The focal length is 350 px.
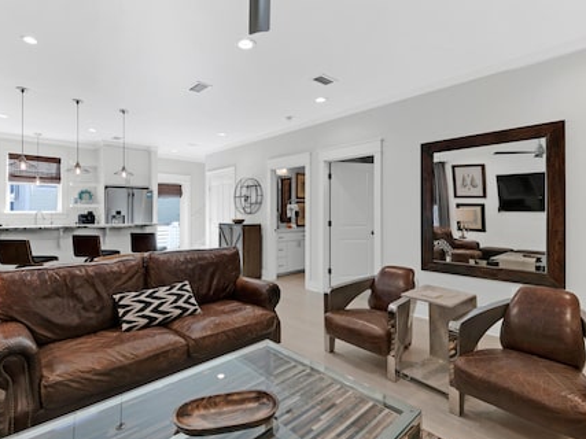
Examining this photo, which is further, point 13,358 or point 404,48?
point 404,48

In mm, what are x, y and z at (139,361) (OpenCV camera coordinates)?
(-944, 871, 2019)

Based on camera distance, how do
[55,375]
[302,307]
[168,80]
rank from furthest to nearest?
1. [302,307]
2. [168,80]
3. [55,375]

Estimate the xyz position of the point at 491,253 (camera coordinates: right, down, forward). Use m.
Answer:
(2.04, 0.37, 3.77)

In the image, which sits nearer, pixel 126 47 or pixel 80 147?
pixel 126 47

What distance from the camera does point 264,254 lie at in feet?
21.8

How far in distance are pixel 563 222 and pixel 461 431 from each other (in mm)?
2285

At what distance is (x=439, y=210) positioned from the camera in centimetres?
411

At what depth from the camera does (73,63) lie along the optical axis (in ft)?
11.4

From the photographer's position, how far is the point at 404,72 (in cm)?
387

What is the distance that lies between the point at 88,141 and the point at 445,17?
6805 mm

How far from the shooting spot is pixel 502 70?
12.2 feet

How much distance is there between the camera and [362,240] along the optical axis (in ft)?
19.0

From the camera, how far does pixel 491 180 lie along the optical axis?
12.4 ft

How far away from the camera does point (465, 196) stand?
3.96 meters

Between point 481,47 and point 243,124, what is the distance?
3.56m

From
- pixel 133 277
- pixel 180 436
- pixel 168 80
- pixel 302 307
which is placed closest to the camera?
pixel 180 436

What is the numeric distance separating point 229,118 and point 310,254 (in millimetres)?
2520

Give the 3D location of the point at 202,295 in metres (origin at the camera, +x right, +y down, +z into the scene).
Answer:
(-0.83, 0.69, 3.05)

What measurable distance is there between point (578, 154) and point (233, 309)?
3.31 m

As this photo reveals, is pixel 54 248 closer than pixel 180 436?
No

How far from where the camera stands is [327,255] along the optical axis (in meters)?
5.45

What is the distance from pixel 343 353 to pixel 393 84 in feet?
10.0
